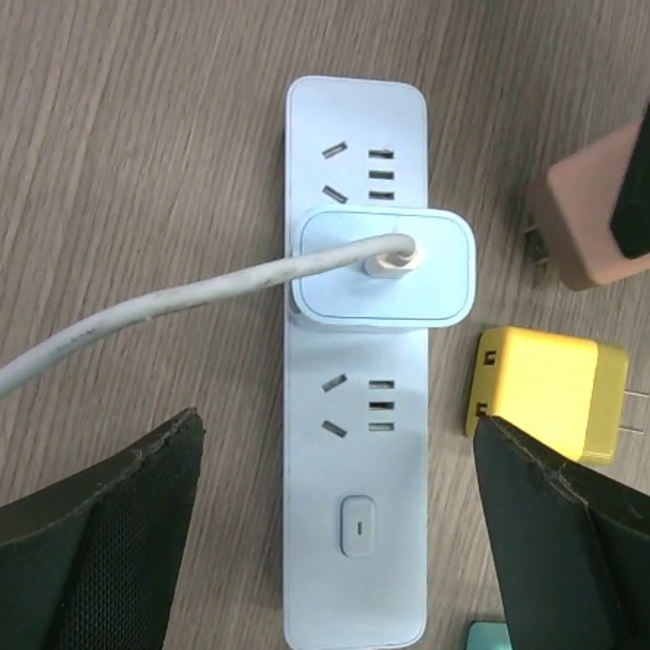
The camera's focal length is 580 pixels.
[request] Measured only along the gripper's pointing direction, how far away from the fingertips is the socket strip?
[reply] ~20 mm
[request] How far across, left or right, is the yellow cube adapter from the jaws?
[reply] right: 68 mm
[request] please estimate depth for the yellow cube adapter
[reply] ~185 mm
